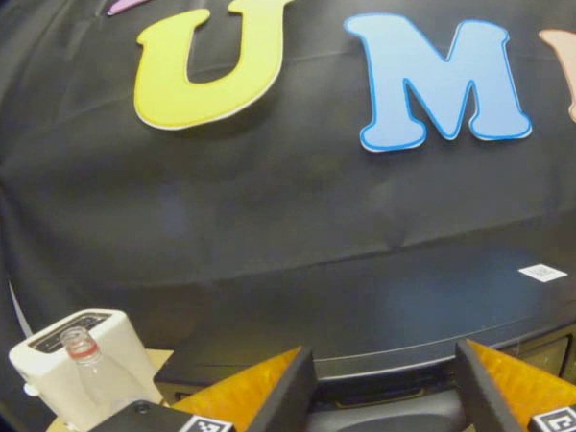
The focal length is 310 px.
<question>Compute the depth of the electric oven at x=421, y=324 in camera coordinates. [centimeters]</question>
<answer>approximately 17.7 cm</answer>
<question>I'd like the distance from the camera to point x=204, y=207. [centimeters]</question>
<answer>approximately 50.8 cm</answer>
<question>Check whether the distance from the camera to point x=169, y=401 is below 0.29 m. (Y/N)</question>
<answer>Y</answer>
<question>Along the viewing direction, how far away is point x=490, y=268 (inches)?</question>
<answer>approximately 9.4 in</answer>
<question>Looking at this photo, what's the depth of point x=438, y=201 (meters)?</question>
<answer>approximately 0.460 m</answer>
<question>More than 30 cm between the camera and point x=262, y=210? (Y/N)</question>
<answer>Y</answer>
